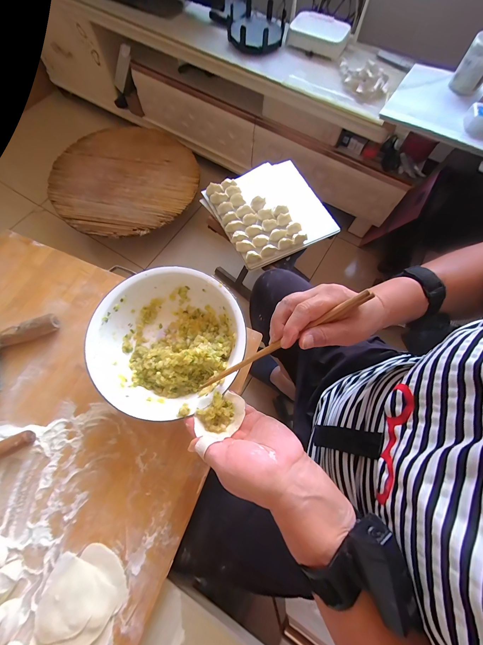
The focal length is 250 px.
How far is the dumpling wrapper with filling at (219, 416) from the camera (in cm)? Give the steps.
Edges: (194, 417), (244, 417)
True size: about 6.5 cm
Size in the image = 244 - 194 = 50 px
Depth = focal length * true size / size in the image = 250 * 6.5 / 50 = 32.5 cm
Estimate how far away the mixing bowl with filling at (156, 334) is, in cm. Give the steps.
Edges: (84, 343), (246, 343)
True size: about 25.5 cm
Size in the image = 246 - 84 = 162 px
Depth = focal length * true size / size in the image = 250 * 25.5 / 162 = 39.4 cm
